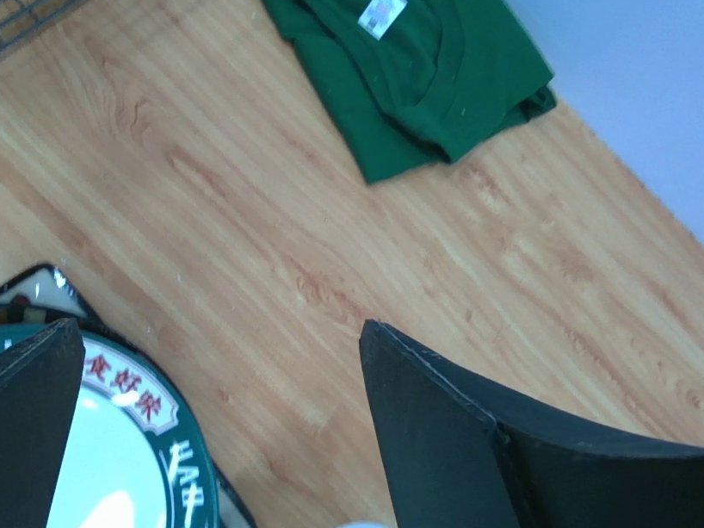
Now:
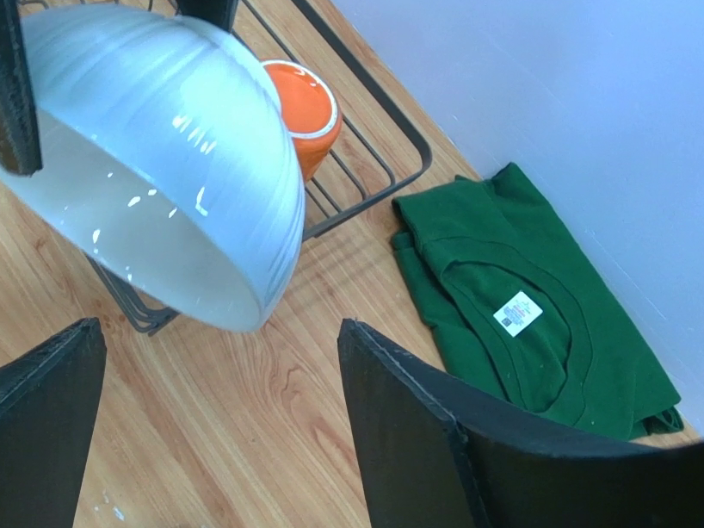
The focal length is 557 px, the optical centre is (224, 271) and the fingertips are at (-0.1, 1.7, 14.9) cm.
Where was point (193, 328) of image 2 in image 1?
[22, 76]
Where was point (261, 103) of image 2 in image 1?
out of view
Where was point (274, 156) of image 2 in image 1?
out of view
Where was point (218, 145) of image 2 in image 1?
out of view
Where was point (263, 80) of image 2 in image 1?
out of view
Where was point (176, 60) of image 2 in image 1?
out of view
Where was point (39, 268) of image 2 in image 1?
out of view
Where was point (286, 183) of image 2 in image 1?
out of view
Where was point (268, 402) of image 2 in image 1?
[117, 138]
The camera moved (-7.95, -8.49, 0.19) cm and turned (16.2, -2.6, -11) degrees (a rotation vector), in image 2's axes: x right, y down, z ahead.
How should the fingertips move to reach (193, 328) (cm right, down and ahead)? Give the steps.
Same point in image 1: (22, 76)
Lens distortion: small
Without the rotation = (22, 76) rotated by (-16.2, 2.6, 11) degrees = (85, 212)
Disparity in y = 212 - 328 = -116 px
Pixels from centre = 212 - 271 = -59 px
Depth = (focal length · move down - pixels from centre · move ahead) / disparity = (557 · (-8.49) - (-59) · 0.19) / (-116) = (-4728.93 - (-11.21)) / (-116) = -4717.72 / (-116) = 40.7 cm
Right of the camera = (x - centre x) · depth / focal length = (193 - 224) · 40.7 / 557 = -2.3 cm
Down from the camera = (y - centre y) · depth / focal length = (328 - 271) · 40.7 / 557 = 4.2 cm
From the fingertips = (right, down, depth) - fingertips = (-2.3, 4.2, 40.7) - (-0.1, 1.7, 14.9) = (-2.2, 2.5, 25.8) cm
Would closing now pinch that exact spot? no
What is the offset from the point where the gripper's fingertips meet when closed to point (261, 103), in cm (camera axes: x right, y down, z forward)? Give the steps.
Same point in image 1: out of view, so can't triangulate
Depth ≈ 15.0 cm
Right of the camera = (x - centre x) · depth / focal length = (261 - 224) · 15.0 / 557 = 1.0 cm
Down from the camera = (y - centre y) · depth / focal length = (103 - 271) · 15.0 / 557 = -4.5 cm
From the fingertips = (right, down, depth) - fingertips = (1.0, -4.5, 15.0) - (-0.1, 1.7, 14.9) = (1.1, -6.2, 0.1) cm
Would closing now pinch that exact spot? no
